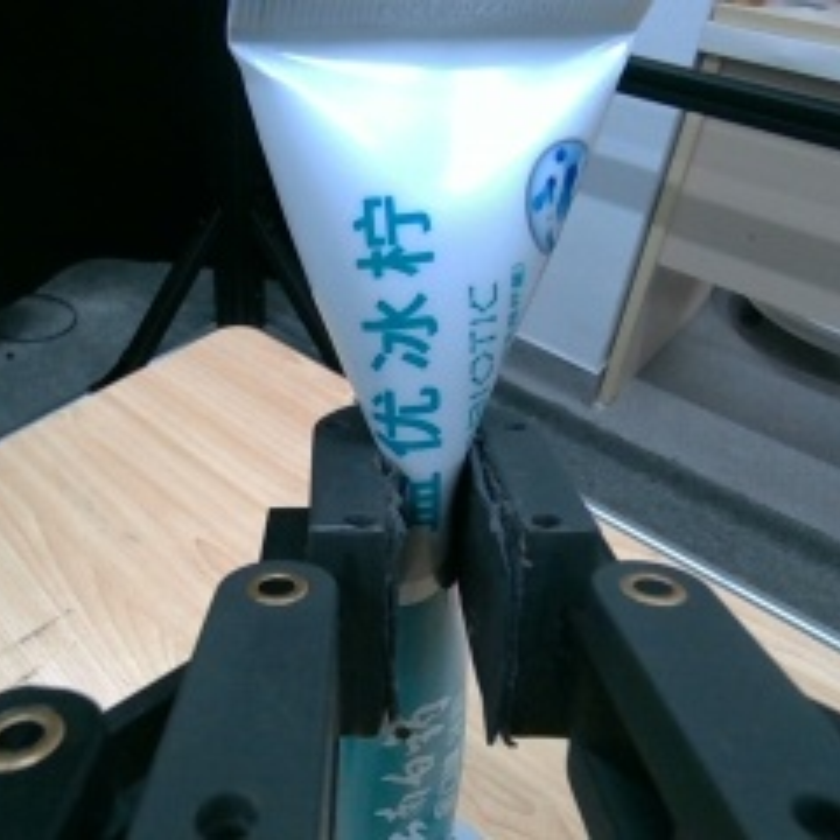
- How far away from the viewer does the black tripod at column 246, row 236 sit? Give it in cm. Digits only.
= 146.7
